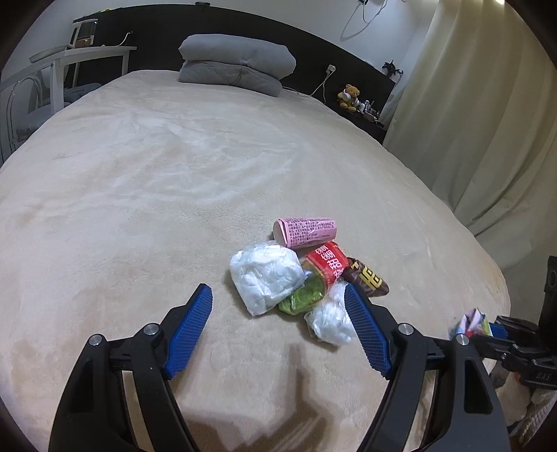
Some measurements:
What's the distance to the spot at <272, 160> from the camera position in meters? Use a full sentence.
Along the camera's viewing axis, the spot at <272, 160> is 0.355 m out.

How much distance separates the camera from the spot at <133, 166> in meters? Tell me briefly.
The depth of the spot at <133, 166> is 0.237 m.

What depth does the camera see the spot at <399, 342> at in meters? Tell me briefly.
The depth at the spot at <399, 342> is 0.067 m.

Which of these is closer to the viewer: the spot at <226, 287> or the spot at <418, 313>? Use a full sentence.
Of the spot at <226, 287> and the spot at <418, 313>, the lower depth value goes to the spot at <226, 287>.

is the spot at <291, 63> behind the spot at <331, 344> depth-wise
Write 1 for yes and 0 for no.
1

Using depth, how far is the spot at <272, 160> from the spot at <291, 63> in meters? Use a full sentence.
The distance of the spot at <272, 160> from the spot at <291, 63> is about 1.091 m.

